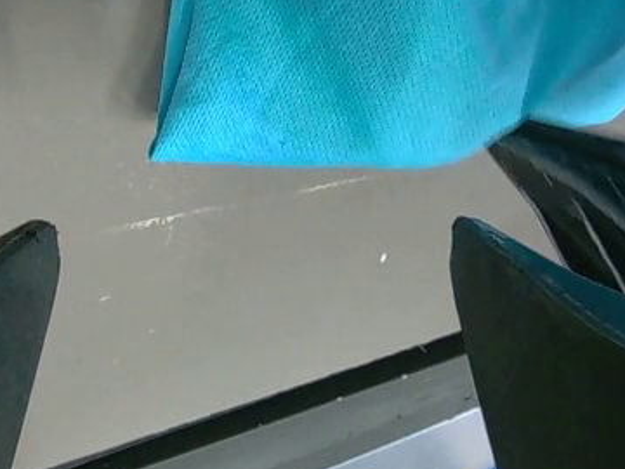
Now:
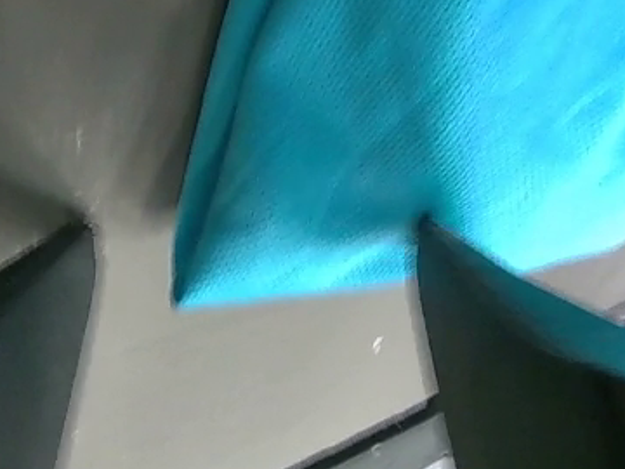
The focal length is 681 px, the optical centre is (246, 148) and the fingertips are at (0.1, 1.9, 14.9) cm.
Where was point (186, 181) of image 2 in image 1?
[164, 65]
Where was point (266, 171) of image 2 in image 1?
[214, 57]
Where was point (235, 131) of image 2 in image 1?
[193, 29]
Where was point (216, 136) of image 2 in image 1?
[181, 32]
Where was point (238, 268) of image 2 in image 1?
[200, 134]
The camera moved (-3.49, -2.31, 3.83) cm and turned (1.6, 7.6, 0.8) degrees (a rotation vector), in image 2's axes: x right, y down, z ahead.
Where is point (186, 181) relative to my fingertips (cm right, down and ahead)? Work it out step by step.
Same point in image 1: (164, 65)
Lens distortion: small
Without the rotation = (164, 65) rotated by (-1.6, -7.6, -0.8) degrees = (70, 84)
Parallax in x = 70 − 186 = -116 px
Pixels from centre = 70 − 246 = -176 px
Depth = (focal length × move right − pixels from centre × move ahead) / parallax = (681 × (-3.49) − (-176) × 3.83) / (-116) = (-2376.69 − (-674.08)) / (-116) = -1702.61 / (-116) = 14.7 cm
Right of the camera = (x − centre x) × depth / focal length = (186 − 246) × 14.7 / 681 = -1.3 cm
Down from the camera = (y − centre y) × depth / focal length = (181 − 148) × 14.7 / 681 = 0.7 cm
From the fingertips = (right, down, depth) − fingertips = (-1.3, 0.7, 14.7) − (0.1, 1.9, 14.9) = (-1.4, -1.2, -0.2) cm
Between the fingers? maybe
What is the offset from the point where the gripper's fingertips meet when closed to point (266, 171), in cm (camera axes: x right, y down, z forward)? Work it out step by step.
Same point in image 1: (214, 57)
Lens distortion: small
Without the rotation = (214, 57) rotated by (-1.6, -7.6, -0.8) degrees = (121, 76)
Parallax in x = 121 − 266 = -145 px
Pixels from centre = 121 − 246 = -125 px
Depth = (focal length × move right − pixels from centre × move ahead) / parallax = (681 × (-3.49) − (-125) × 3.83) / (-145) = (-2376.69 − (-478.75)) / (-145) = -1897.94 / (-145) = 13.1 cm
Right of the camera = (x − centre x) × depth / focal length = (266 − 246) × 13.1 / 681 = 0.4 cm
Down from the camera = (y − centre y) × depth / focal length = (171 − 148) × 13.1 / 681 = 0.4 cm
From the fingertips = (right, down, depth) − fingertips = (0.4, 0.4, 13.1) − (0.1, 1.9, 14.9) = (0.3, -1.5, -1.8) cm
Between the fingers? no
